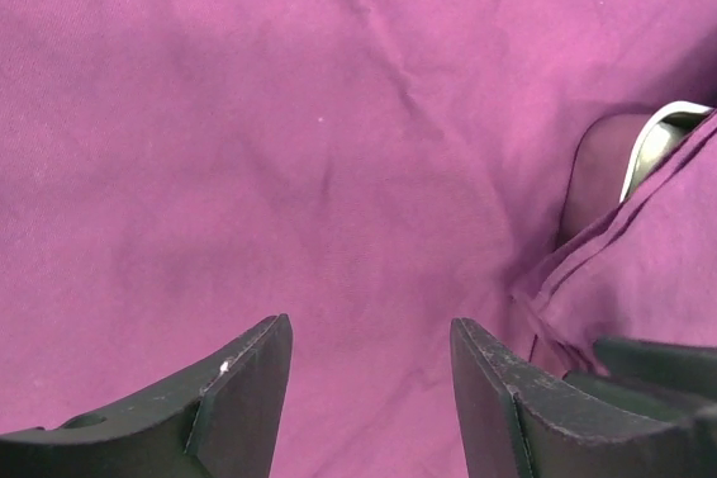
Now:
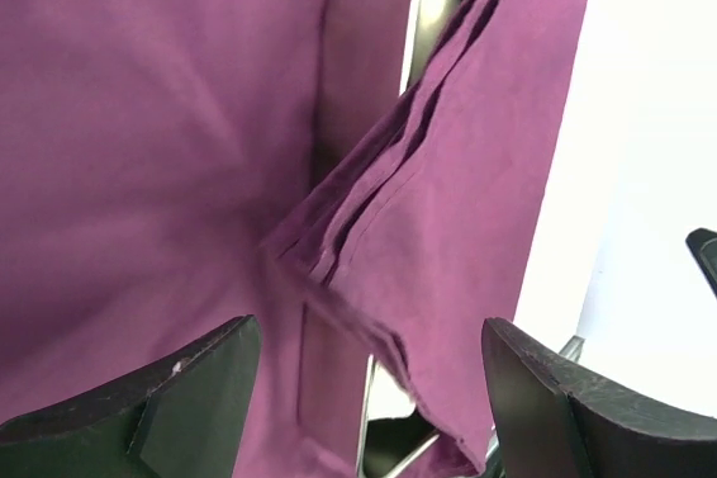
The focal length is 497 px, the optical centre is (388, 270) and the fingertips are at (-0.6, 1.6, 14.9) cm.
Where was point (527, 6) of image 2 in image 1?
out of view
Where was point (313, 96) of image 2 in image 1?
[562, 202]
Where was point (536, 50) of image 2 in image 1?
out of view
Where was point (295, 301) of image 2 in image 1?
[531, 333]
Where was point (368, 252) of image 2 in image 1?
[573, 302]
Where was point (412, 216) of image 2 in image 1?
[610, 283]
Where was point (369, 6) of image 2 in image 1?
[607, 147]
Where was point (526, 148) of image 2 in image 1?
out of view
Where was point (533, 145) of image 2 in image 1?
out of view
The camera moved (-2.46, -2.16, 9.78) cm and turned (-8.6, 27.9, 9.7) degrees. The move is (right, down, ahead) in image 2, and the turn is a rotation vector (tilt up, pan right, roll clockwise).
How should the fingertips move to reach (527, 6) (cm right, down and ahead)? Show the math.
In image 1: out of view, so can't triangulate
Depth by eye ≈ 20.8 cm
Right of the camera ≈ 5.9 cm
Down from the camera ≈ -11.2 cm
From the fingertips = (right, down, depth) - fingertips = (5.9, -11.2, 20.8) - (-0.6, 1.6, 14.9) = (6.5, -12.8, 5.9) cm
If I closed now, would that point be between the fingertips? no
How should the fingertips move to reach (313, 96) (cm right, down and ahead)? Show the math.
In image 1: (562, 202)
Lens distortion: small
Without the rotation = (562, 202) rotated by (8.6, -27.9, -9.7) degrees = (295, 119)
Shift in y = 119 - 96 = 23 px
Pixels from centre = 119 - 270 = -151 px
Depth = (focal length · move down - pixels from centre · move ahead) / shift = (497 · (-2.16) - (-151) · 9.78) / 23 = (-1073.52 - (-1476.78)) / 23 = 403.26 / 23 = 17.5 cm
Right of the camera = (x - centre x) · depth / focal length = (313 - 388) · 17.5 / 497 = -2.6 cm
Down from the camera = (y - centre y) · depth / focal length = (96 - 270) · 17.5 / 497 = -6.1 cm
From the fingertips = (right, down, depth) - fingertips = (-2.6, -6.1, 17.5) - (-0.6, 1.6, 14.9) = (-2.0, -7.7, 2.6) cm
If I closed now, would that point be between the fingertips? no
